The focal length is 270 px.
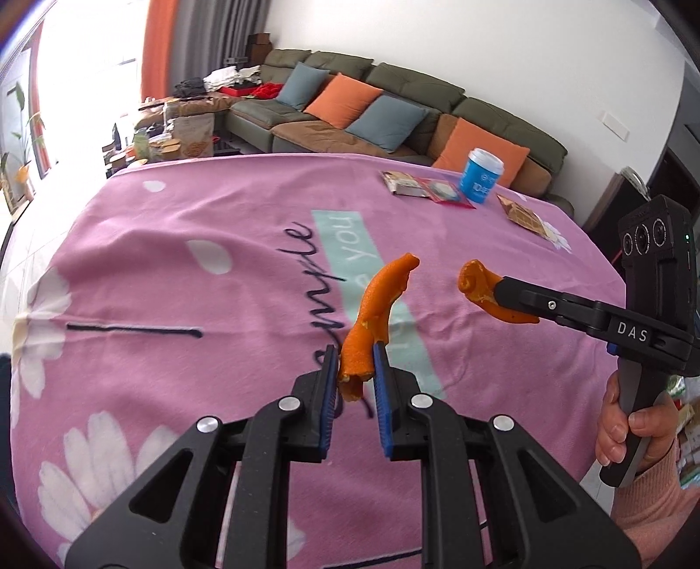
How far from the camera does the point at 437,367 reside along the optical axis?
0.544 feet

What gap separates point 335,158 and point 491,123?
1.35m

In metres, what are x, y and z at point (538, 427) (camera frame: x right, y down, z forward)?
(0.139, 0.108, 0.144)

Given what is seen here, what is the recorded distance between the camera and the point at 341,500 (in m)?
0.10

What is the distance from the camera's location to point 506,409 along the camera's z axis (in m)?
0.15

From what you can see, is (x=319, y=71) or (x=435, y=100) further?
(x=319, y=71)

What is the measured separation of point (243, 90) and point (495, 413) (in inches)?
103.92

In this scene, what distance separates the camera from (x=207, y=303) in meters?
0.16

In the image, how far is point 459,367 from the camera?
0.17m

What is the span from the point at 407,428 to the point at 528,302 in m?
0.11

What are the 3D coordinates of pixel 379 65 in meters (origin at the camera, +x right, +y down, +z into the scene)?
(0.183, -1.551, 1.464)

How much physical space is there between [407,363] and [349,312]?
51 mm

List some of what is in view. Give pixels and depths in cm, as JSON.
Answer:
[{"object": "pink-covered worktop", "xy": [174, 244], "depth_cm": 16.6}]

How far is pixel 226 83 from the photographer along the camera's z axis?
6.101 feet

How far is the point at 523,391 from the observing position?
0.538ft

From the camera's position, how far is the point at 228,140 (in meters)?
1.82

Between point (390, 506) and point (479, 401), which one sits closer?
point (390, 506)

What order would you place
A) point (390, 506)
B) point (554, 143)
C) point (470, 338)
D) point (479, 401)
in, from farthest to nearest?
1. point (554, 143)
2. point (470, 338)
3. point (479, 401)
4. point (390, 506)
